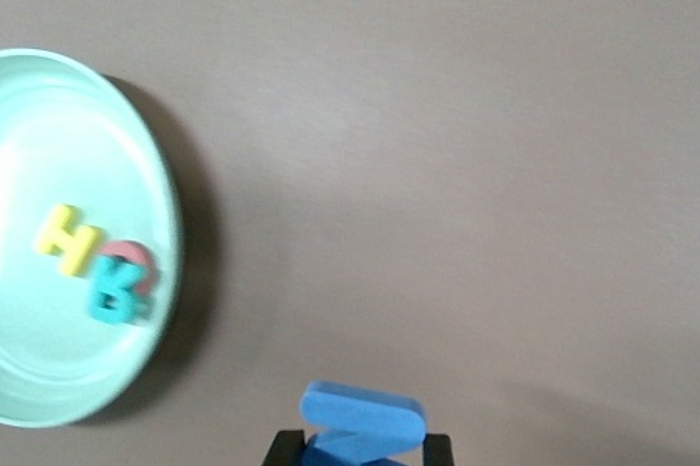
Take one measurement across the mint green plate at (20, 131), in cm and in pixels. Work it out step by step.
Real size ≈ 19.4 cm
Opposite edges: (42, 51), (42, 425)
Size in the image = 425 - 51 = 374 px
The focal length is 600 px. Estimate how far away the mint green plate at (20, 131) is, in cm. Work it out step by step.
Distance = focal length × real size / size in the image = 600 × 19.4 / 374 = 31.1 cm
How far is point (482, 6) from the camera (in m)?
0.263
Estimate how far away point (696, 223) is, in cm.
24.2
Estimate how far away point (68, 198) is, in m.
0.327
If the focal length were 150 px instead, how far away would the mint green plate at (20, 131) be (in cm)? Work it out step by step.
Distance = focal length × real size / size in the image = 150 × 19.4 / 374 = 7.8 cm
